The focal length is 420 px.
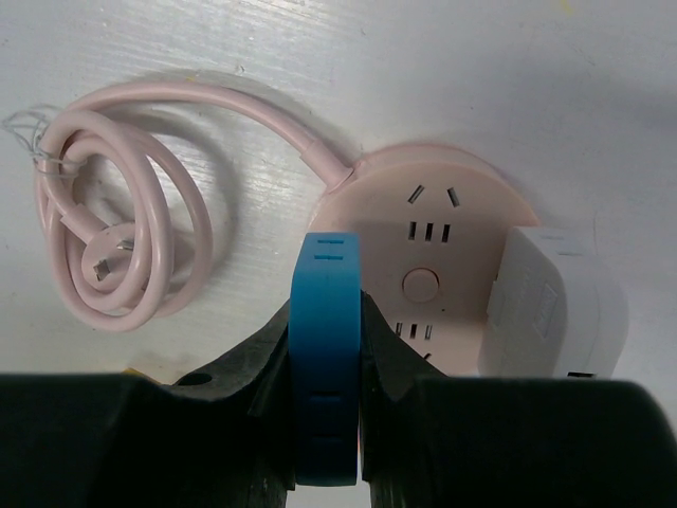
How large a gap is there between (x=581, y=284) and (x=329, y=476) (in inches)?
3.31

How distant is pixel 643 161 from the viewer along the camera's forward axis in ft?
0.546

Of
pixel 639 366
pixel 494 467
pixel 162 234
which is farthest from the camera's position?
pixel 639 366

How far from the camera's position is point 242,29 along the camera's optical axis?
155 millimetres

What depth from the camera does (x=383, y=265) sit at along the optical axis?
0.162m

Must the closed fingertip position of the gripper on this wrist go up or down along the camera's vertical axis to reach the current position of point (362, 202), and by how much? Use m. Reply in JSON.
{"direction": "up", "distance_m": 0.037}

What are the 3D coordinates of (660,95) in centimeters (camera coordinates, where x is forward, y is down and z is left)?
(15.6, -5.9, -11.9)

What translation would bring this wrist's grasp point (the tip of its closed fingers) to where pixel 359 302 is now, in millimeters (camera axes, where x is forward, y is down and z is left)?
(-52, -7, -8)

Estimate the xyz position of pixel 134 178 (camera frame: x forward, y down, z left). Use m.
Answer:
(0.146, -0.026, 0.075)

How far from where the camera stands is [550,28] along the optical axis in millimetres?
149

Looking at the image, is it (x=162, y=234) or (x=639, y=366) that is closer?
(x=162, y=234)

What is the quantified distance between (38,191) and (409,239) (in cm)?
16.0

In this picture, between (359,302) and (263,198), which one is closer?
(359,302)

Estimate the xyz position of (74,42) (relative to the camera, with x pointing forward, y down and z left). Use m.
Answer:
(0.161, -0.082, 0.106)

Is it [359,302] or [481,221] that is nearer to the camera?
[359,302]

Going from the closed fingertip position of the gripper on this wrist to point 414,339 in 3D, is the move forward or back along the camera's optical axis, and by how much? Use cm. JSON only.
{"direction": "forward", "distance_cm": 2.6}

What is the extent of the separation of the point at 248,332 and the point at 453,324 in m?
0.105

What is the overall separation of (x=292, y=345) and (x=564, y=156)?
13.8 centimetres

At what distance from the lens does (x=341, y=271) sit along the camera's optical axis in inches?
4.12

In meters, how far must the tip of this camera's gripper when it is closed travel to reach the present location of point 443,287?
0.046

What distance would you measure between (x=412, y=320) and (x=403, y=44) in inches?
4.19

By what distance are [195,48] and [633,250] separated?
203 mm

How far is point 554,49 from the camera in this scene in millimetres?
151

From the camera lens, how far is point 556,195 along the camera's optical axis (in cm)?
17.5

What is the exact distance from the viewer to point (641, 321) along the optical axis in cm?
19.8

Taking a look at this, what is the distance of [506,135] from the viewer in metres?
0.165

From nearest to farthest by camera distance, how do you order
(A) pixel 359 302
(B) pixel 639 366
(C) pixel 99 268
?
1. (A) pixel 359 302
2. (C) pixel 99 268
3. (B) pixel 639 366
